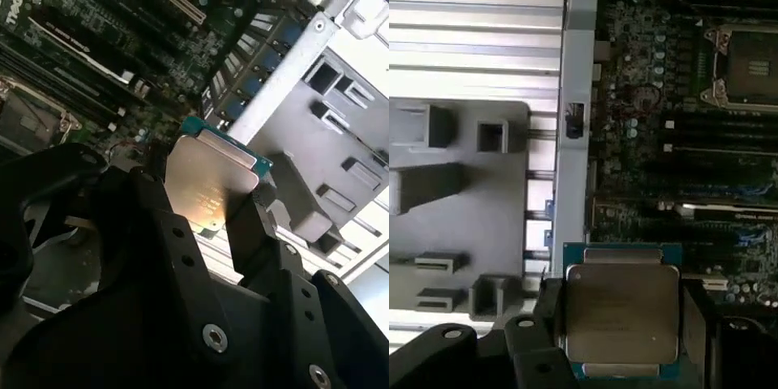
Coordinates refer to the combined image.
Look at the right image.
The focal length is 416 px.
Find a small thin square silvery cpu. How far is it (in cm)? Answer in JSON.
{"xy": [621, 319], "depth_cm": 15.6}
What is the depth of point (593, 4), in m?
0.242
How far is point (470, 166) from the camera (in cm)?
39.9
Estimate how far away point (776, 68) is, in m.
0.374
